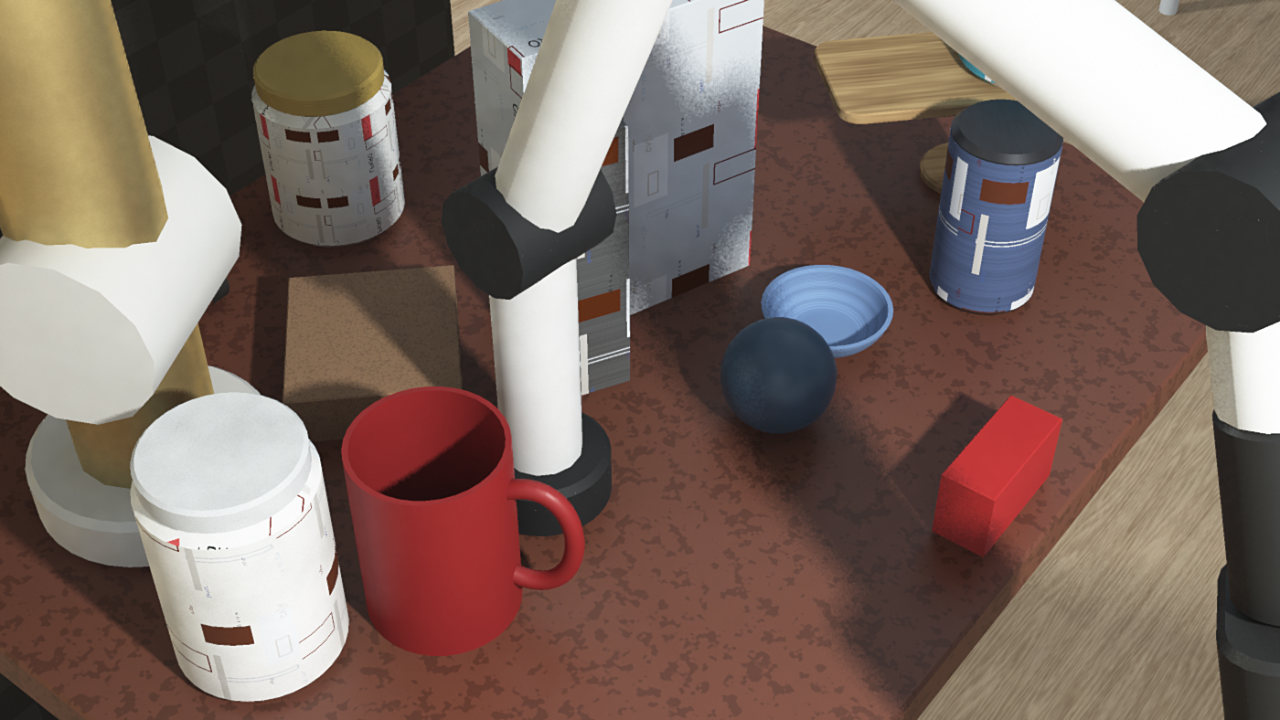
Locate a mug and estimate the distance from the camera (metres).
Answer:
[449,545], 0.806 metres

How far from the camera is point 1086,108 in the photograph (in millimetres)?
544

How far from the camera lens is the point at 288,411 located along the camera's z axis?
2.609 feet

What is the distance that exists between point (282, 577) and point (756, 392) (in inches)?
11.41

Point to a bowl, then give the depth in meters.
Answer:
(832,305), 1.058 meters

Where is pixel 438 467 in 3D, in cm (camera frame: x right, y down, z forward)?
(-10.5, 5.6, 88.1)

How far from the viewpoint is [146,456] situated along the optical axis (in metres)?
0.773

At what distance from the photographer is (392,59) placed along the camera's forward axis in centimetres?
152.7

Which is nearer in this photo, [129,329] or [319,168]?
[129,329]

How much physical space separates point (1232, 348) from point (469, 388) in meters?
0.544

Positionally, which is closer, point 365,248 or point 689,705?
point 689,705

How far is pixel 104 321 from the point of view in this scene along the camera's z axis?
793 millimetres

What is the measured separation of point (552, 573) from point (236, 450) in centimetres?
17.4

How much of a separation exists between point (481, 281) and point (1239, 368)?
15.06 inches

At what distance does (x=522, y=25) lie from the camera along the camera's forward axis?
918 millimetres

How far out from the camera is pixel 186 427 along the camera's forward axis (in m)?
0.788

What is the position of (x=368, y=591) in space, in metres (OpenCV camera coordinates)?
(-0.138, 0.118, 0.857)

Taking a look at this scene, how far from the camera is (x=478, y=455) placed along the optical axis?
34.12 inches

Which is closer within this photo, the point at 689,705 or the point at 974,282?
the point at 689,705
